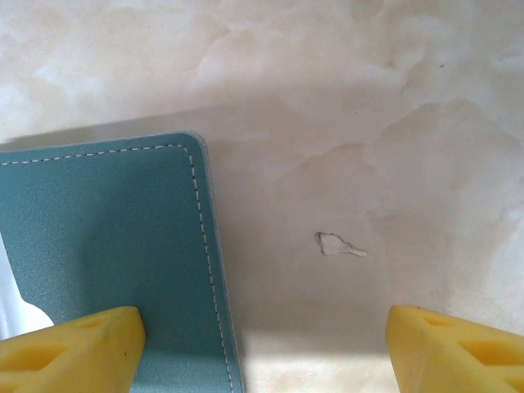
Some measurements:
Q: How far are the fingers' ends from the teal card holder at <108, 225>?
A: 0.052m
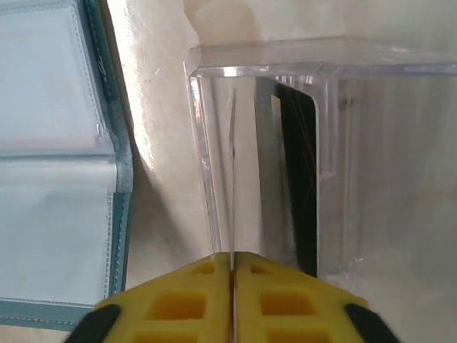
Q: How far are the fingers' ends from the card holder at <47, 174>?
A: 0.107m
